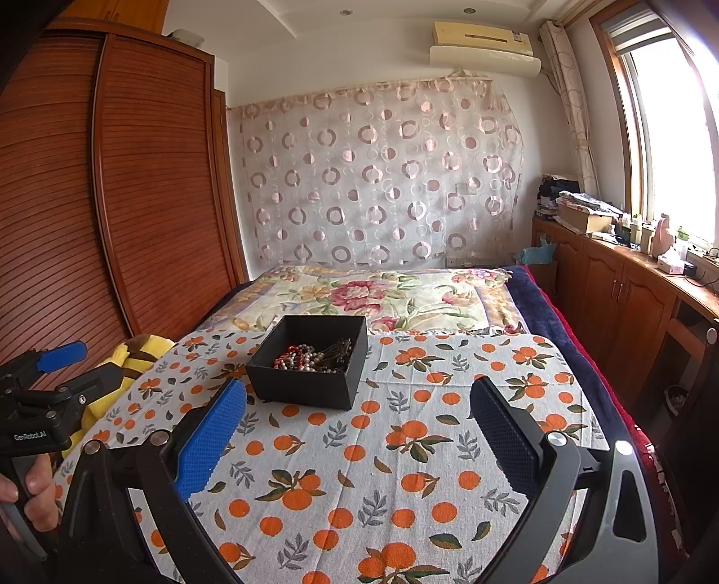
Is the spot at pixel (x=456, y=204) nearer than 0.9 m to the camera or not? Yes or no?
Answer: no
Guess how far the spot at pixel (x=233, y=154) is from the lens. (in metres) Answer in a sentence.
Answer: Looking through the camera, the spot at pixel (x=233, y=154) is about 2.01 m away.
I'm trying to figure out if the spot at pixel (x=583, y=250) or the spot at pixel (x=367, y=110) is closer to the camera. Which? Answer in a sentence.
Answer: Checking the spot at pixel (x=583, y=250) against the spot at pixel (x=367, y=110), the one with less depth is the spot at pixel (x=583, y=250).
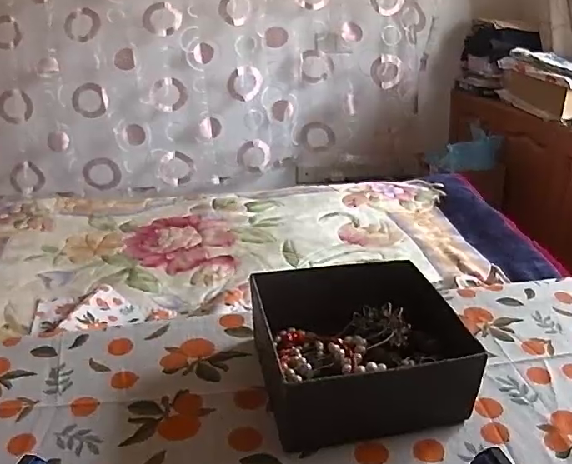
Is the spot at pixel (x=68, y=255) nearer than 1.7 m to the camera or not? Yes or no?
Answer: yes
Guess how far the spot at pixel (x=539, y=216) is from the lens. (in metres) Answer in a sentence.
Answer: Looking through the camera, the spot at pixel (x=539, y=216) is about 1.81 m away.
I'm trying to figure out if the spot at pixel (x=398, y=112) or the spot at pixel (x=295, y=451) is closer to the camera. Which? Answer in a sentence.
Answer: Checking the spot at pixel (x=398, y=112) against the spot at pixel (x=295, y=451), the one with less depth is the spot at pixel (x=295, y=451).
